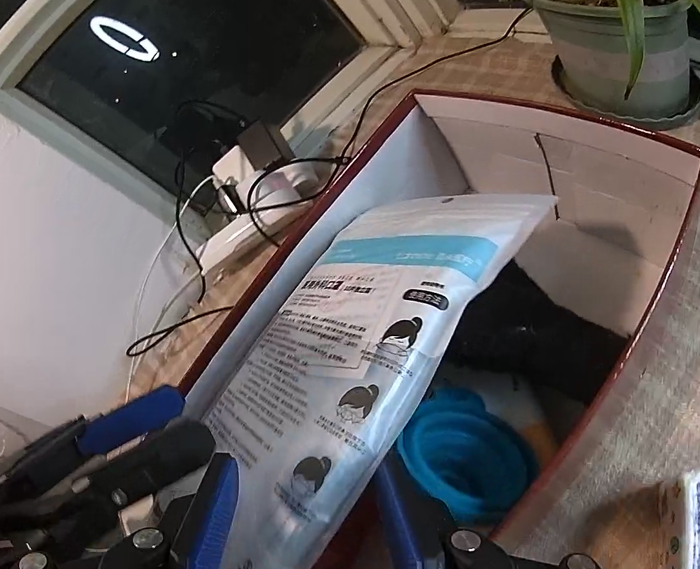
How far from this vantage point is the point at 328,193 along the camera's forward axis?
0.777 feet

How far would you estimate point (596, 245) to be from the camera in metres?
0.230

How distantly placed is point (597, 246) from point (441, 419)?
6.55 inches

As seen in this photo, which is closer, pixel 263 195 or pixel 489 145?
pixel 489 145

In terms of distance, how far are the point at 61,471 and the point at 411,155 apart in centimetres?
28.1

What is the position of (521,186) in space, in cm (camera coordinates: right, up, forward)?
(12.0, 7.3, 25.7)

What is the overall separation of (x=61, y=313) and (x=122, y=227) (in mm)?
119

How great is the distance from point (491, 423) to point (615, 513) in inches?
3.70

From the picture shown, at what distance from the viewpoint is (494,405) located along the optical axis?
17.0cm

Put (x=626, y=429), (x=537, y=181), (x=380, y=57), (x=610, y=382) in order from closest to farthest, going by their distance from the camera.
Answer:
(x=610, y=382) < (x=626, y=429) < (x=537, y=181) < (x=380, y=57)

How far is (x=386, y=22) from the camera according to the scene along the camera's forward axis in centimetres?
47.8

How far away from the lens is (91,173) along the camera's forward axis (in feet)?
1.095

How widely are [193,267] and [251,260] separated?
76 mm

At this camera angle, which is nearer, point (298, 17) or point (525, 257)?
point (525, 257)

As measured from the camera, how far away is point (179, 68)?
1.297 feet

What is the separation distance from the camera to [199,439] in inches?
4.71

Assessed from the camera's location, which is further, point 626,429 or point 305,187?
point 305,187

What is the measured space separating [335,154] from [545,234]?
27.6 cm

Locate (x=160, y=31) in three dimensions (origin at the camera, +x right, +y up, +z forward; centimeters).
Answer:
(-20.2, 31.1, 36.2)

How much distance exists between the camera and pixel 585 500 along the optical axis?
16.0 cm

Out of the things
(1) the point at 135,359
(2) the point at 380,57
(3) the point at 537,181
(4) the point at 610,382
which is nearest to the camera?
(4) the point at 610,382

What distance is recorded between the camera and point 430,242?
153mm

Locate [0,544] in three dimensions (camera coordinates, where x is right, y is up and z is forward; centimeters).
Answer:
(-10.5, -7.3, 6.5)
